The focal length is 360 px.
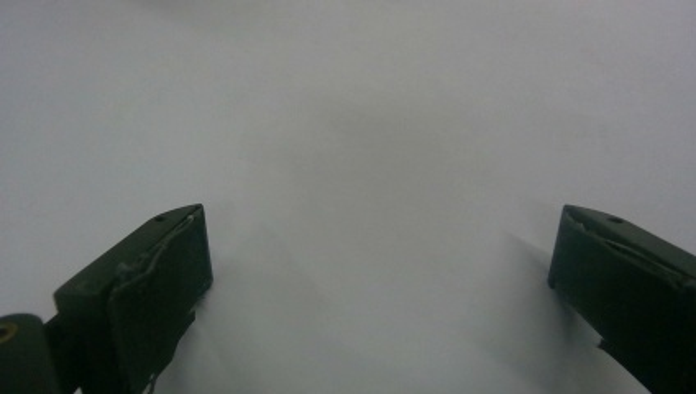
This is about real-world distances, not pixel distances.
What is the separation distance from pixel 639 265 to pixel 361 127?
86mm

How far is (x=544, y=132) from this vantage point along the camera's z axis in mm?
124

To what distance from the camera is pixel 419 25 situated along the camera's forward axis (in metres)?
0.154

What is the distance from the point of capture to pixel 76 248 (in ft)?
0.338

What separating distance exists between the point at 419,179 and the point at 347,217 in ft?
0.087

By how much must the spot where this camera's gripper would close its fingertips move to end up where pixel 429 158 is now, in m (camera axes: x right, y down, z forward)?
(0.018, -0.019, 0.006)

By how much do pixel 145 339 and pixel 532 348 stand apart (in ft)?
0.287

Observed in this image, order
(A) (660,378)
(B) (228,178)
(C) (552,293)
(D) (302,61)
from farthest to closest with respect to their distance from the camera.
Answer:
1. (D) (302,61)
2. (B) (228,178)
3. (C) (552,293)
4. (A) (660,378)

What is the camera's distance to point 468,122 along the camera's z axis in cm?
12.6

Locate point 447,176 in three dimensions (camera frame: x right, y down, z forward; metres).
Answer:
(0.032, -0.006, 0.115)

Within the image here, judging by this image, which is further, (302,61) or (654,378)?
(302,61)

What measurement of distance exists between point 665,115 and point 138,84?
196 millimetres

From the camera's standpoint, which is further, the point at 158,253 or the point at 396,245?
the point at 396,245

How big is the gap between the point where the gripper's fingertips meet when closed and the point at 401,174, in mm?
16

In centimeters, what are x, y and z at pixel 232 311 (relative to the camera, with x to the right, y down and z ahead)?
(-3.0, 3.0, 9.3)

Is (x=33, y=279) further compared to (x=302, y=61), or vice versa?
(x=302, y=61)

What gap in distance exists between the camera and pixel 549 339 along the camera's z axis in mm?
91

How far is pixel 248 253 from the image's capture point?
0.332ft

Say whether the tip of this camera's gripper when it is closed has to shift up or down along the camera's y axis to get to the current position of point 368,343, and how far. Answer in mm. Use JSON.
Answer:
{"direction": "down", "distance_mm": 30}

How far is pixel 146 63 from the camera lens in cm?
14.1

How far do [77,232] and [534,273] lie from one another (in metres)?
0.133

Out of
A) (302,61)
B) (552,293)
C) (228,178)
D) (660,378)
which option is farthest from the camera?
(302,61)

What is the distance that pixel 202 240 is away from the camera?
0.080 metres

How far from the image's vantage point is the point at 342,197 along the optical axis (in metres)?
0.110

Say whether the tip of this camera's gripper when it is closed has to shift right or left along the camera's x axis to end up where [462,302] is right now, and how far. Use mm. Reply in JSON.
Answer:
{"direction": "right", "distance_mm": 22}

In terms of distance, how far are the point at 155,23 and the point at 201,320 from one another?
0.132m

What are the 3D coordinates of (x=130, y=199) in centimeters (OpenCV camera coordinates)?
(-6.8, 0.1, 11.1)
